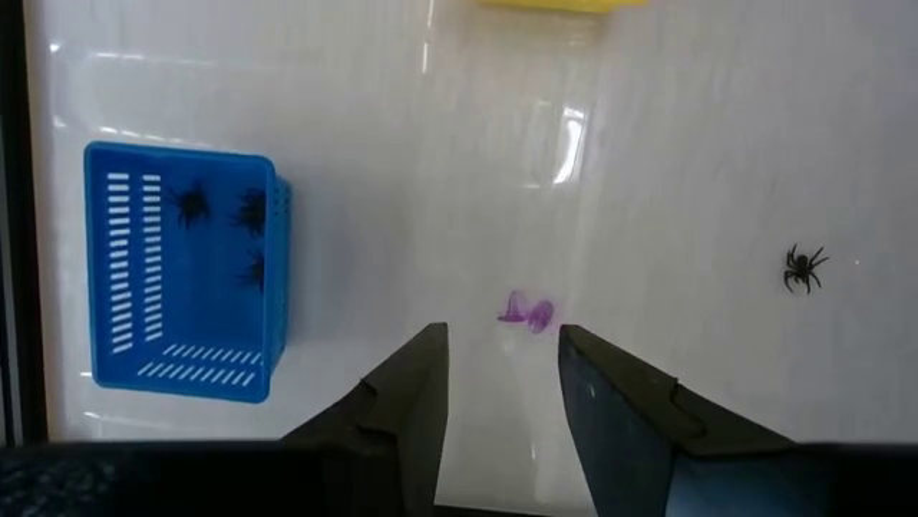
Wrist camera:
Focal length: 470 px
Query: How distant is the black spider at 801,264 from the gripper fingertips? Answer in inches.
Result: 12.1 in
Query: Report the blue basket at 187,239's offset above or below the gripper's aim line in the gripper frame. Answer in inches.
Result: 1.6 in down
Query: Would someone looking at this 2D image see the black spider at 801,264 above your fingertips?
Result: yes
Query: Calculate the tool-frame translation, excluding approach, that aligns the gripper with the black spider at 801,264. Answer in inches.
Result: 8.8 in right / 2.2 in down
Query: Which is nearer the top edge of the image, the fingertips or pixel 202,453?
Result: the fingertips
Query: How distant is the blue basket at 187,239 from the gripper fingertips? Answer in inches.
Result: 11.9 in
